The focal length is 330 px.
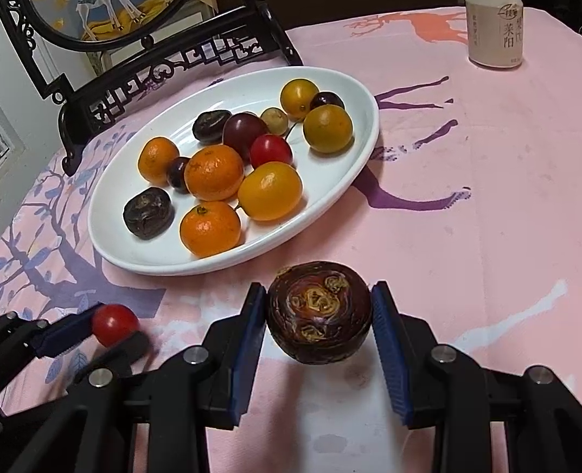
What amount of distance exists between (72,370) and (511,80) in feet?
1.516

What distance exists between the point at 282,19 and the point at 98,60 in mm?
885

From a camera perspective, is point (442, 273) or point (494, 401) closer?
point (494, 401)

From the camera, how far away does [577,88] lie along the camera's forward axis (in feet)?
0.687

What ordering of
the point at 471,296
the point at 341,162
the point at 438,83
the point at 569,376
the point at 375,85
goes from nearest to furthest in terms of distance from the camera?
the point at 569,376, the point at 471,296, the point at 341,162, the point at 438,83, the point at 375,85

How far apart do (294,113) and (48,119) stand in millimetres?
1347

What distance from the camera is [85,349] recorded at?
207mm

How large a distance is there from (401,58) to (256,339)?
0.359 meters

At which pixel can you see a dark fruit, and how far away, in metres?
(318, 312), 0.111 metres

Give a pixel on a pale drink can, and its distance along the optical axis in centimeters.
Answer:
[494,25], 23.4 centimeters

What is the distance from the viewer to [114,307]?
0.588ft

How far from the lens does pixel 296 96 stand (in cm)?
27.0

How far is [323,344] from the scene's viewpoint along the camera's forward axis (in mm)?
109

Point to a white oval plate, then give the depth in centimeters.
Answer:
(347,178), 18.3 centimeters

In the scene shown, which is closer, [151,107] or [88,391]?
[88,391]

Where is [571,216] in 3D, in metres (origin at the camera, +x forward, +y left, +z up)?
(0.148, -0.168, 0.008)

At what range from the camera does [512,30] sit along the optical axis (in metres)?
0.231

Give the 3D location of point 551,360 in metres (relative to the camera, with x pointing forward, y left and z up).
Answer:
(0.112, -0.118, -0.062)

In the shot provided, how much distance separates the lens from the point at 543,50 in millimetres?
268

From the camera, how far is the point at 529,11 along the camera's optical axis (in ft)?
1.160
